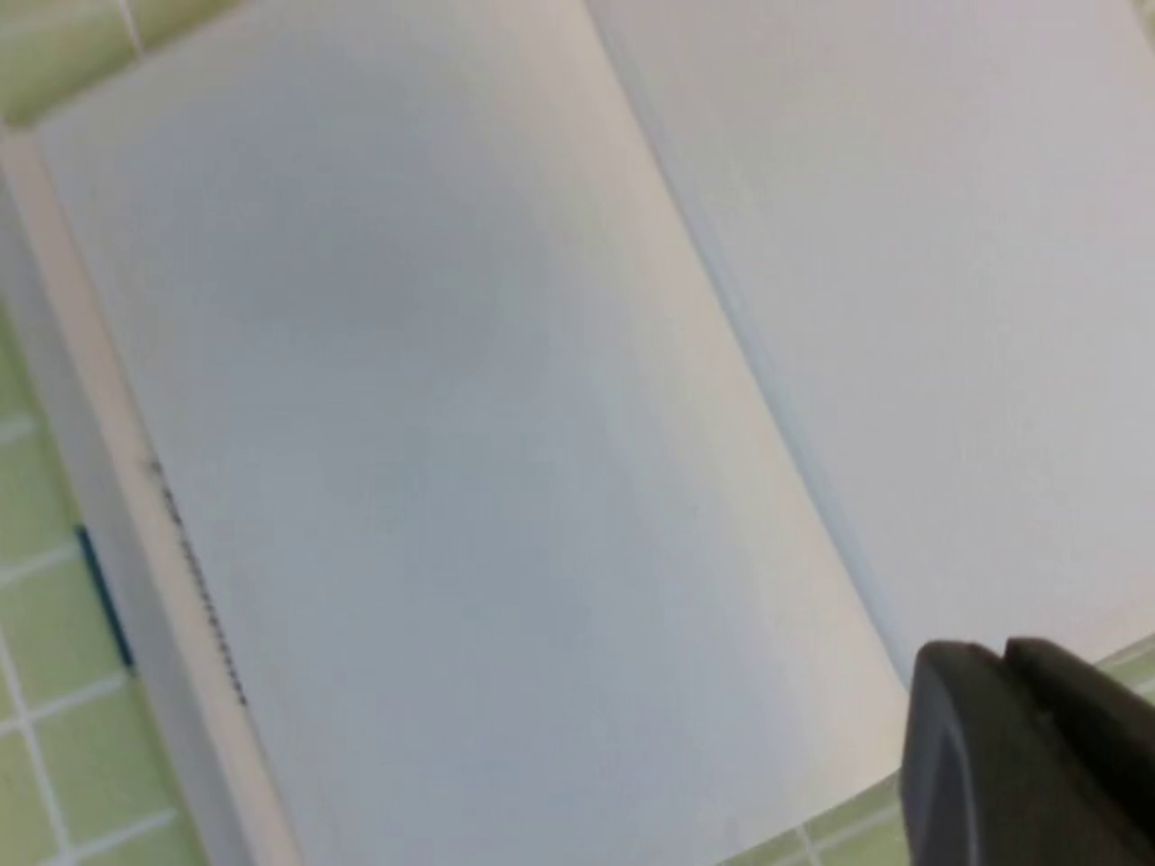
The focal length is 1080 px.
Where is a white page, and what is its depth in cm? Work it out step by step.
Position in the image: (544, 614)
Edge pixels: (197, 549), (731, 338)
Size in pixels = √((731 − 197)² + (549 − 338)²) = 574 px
True size ≈ 17.4 cm
Depth = focal length × true size ÷ size in pixels = 1080 × 17.4 ÷ 574 = 32.7 cm
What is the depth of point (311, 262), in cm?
33.8
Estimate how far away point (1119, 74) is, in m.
0.388
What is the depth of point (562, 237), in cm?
34.0
